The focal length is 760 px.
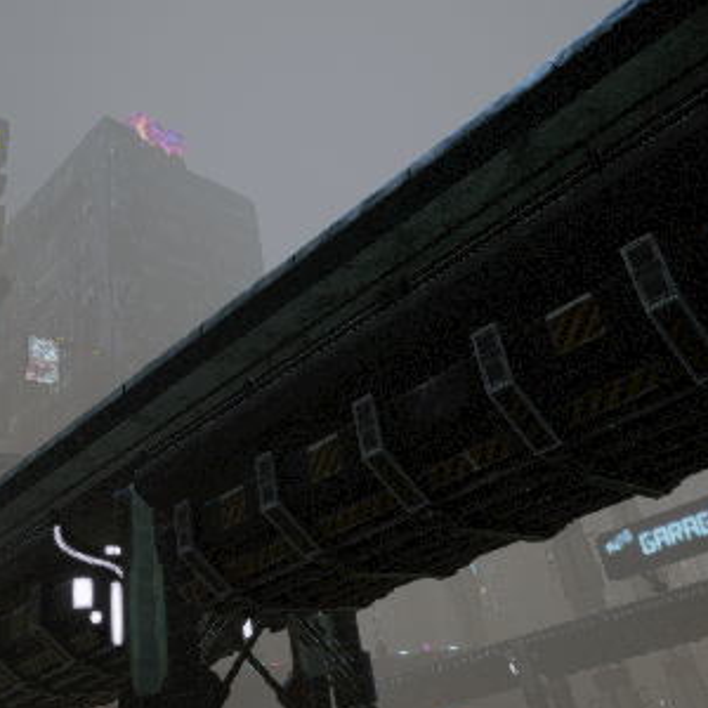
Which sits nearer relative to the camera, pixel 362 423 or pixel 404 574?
pixel 362 423

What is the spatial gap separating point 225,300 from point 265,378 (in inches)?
2478

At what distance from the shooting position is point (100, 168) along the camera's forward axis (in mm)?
65954

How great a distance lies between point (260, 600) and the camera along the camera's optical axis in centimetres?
817

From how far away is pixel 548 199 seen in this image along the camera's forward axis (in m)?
5.65

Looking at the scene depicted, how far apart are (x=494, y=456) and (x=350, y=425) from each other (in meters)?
1.40

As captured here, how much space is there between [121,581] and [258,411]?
4.07 m

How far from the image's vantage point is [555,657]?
3595 cm

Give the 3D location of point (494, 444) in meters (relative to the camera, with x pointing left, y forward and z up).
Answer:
(-1.14, 6.01, -0.72)

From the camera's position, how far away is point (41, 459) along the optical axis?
874cm

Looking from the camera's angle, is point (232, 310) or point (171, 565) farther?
point (171, 565)

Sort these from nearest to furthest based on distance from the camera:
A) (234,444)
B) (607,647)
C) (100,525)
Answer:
(234,444) < (100,525) < (607,647)

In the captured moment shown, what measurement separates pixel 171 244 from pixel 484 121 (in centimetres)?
6656

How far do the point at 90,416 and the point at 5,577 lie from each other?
3865 mm

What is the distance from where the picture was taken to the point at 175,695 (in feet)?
26.7

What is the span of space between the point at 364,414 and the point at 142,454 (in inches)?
130

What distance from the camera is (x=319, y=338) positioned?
7.46 m

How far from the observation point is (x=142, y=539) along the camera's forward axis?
9.51 meters

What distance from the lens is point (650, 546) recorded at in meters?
31.6

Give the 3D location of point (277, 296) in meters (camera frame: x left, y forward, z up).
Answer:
(0.65, 6.64, 0.51)

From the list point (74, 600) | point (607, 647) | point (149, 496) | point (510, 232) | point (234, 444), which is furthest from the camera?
point (607, 647)

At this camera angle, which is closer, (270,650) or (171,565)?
(171,565)

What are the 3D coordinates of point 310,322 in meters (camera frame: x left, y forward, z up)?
(0.39, 7.15, 0.31)
